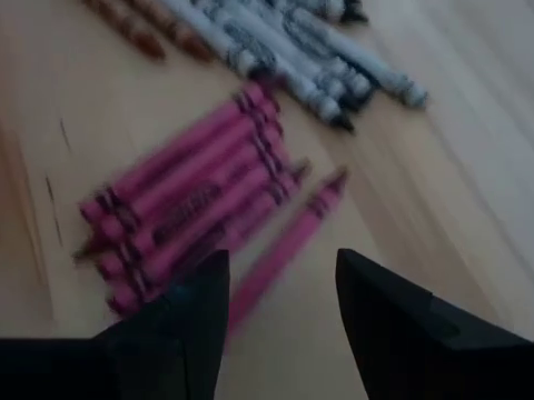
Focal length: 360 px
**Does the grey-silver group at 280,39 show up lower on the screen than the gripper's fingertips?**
no

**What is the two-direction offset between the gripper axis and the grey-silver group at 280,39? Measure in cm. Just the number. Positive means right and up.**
[0.1, 6.7]

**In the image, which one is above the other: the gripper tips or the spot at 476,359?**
the gripper tips

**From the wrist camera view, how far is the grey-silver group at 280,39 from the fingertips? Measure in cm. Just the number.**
9.7

